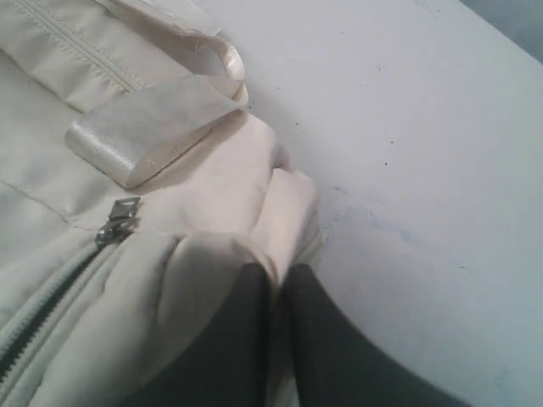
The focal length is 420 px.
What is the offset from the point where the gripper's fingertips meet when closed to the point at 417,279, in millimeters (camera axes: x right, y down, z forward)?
(128, 48, 250)

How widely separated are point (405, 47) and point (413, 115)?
8.4 cm

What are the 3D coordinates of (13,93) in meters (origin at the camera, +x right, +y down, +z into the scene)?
(-0.158, -0.058, 0.261)

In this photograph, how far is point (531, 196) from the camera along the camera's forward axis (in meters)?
0.42

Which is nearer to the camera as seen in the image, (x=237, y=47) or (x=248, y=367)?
(x=248, y=367)

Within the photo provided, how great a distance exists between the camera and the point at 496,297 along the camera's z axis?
380 millimetres

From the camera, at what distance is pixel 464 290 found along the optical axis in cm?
37.6

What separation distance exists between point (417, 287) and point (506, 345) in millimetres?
92

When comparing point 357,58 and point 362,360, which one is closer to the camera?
point 362,360

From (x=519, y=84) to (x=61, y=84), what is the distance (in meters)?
0.46

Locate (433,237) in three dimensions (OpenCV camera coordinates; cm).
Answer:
(15.1, 4.7, 38.7)

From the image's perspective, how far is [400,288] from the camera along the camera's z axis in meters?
0.36

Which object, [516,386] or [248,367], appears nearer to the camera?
[248,367]

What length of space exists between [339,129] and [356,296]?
0.16m

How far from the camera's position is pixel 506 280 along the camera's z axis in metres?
0.39

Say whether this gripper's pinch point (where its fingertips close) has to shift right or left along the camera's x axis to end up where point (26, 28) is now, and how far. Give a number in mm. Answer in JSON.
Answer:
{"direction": "left", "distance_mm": 160}

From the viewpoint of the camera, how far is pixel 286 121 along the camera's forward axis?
394mm

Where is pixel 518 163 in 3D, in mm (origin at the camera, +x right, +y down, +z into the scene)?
(256, -24, 435)

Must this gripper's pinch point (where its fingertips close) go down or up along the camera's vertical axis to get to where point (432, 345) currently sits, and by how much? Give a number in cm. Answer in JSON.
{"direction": "down", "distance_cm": 9.9}

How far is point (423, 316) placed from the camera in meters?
0.36

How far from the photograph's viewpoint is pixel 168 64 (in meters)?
0.30

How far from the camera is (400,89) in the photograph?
17.14 inches

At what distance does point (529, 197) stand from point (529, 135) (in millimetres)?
73

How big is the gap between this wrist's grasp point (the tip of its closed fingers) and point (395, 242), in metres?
0.28

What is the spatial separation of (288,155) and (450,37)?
0.26 m
